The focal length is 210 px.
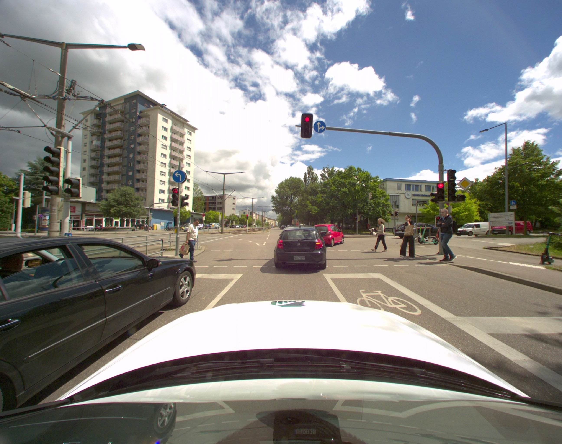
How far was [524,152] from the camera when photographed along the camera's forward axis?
19332 millimetres

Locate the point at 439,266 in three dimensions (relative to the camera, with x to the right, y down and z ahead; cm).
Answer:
(510, 149, 696)

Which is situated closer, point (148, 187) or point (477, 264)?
point (477, 264)

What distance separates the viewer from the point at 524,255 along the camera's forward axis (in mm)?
11053

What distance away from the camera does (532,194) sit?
18084 millimetres

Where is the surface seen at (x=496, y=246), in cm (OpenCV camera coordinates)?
(1301, 156, 1294)

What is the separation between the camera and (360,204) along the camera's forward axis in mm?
34298

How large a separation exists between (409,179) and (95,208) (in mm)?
67014

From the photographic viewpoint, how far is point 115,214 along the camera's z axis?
41.6 m

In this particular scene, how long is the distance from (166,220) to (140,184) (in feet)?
42.6

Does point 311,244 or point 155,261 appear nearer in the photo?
point 155,261

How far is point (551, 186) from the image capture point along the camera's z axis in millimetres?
17881

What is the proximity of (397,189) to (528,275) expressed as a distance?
1609 inches

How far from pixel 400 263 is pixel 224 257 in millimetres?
7093

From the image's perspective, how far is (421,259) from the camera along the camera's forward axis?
8201mm

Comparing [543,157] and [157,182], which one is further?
[157,182]

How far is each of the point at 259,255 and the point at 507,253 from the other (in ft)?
43.2

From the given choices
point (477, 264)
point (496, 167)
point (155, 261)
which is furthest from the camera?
point (496, 167)

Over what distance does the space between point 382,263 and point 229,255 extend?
6610 millimetres

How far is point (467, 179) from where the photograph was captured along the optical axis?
29.5ft

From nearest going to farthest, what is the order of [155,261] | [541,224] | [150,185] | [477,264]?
1. [155,261]
2. [477,264]
3. [541,224]
4. [150,185]

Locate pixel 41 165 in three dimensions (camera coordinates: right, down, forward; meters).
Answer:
(-63.47, -14.20, 54.89)

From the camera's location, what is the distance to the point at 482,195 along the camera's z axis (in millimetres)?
20913
